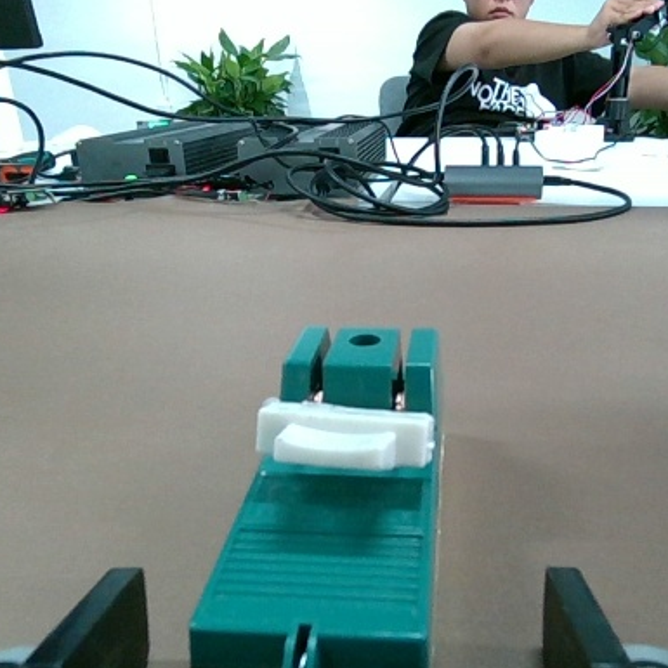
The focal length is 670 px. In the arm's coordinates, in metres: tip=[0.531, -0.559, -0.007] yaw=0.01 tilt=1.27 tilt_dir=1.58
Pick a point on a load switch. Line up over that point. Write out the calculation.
Load switch: at (330, 554)
Where the gripper would land: (359, 607)
Offset right in the image ≈ -0.004 m
Offset up in the image ≈ -0.018 m, ignoring height (the point only appears above the landing spot because of the viewpoint)
Image right, in the arm's axes = (cos(yaw), sin(yaw)) = (cos(0.01), sin(0.01)) = (1.000, 0.010)
Image up, in the arm's axes = (-sin(yaw), cos(yaw)) = (-0.010, 1.000)
Move = offset right × image right + offset up × image up = -0.004 × (1.000, 0.010) + (-0.018) × (-0.010, 1.000) = (-0.004, -0.018) m
Goal = tip + move = (0.531, -0.559) + (-0.004, -0.018) = (0.527, -0.577) m
Length of the move = √((-0.004)² + (-0.018)²) = 0.018 m
Lined up before the move (within 0.02 m)? 0.018 < 0.02, so yes
